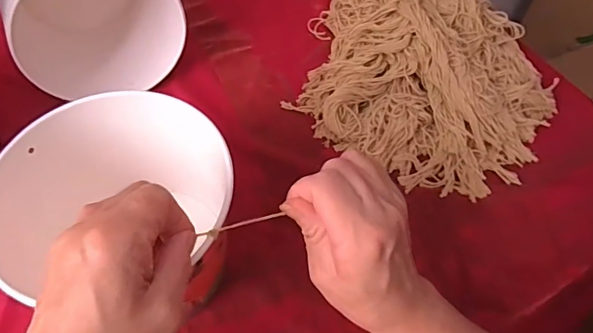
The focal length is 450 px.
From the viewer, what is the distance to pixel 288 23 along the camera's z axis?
594 mm

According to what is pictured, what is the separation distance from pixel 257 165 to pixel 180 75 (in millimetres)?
156

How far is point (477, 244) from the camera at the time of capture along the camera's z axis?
0.430 meters

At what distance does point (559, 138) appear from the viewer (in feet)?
1.605

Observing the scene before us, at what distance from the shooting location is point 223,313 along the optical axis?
0.383m

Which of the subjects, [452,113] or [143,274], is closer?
[143,274]

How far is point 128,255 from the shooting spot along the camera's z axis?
212 mm

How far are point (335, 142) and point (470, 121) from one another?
0.144 metres

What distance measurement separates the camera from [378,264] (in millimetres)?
266

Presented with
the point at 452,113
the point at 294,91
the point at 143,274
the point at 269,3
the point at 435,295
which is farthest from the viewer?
the point at 269,3

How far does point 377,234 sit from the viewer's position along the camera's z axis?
0.260m

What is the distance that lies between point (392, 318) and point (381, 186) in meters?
0.082

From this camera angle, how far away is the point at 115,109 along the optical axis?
0.339 m

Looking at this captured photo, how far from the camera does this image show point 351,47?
50.5cm

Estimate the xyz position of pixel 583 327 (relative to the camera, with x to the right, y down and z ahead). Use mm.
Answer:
(456, 255, 721)

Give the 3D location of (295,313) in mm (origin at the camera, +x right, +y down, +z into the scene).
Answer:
(-1, 124, 383)

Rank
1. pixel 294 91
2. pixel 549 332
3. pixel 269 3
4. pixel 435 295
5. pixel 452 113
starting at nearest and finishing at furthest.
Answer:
pixel 435 295 < pixel 452 113 < pixel 294 91 < pixel 269 3 < pixel 549 332

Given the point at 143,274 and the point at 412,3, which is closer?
the point at 143,274

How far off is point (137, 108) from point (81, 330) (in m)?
0.185

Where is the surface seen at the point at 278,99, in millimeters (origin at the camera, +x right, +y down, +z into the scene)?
(-21, -79, 520)

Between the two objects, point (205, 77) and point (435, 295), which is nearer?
point (435, 295)

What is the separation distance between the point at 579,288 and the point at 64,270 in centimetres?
75.3

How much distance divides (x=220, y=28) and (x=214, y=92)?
0.381 feet
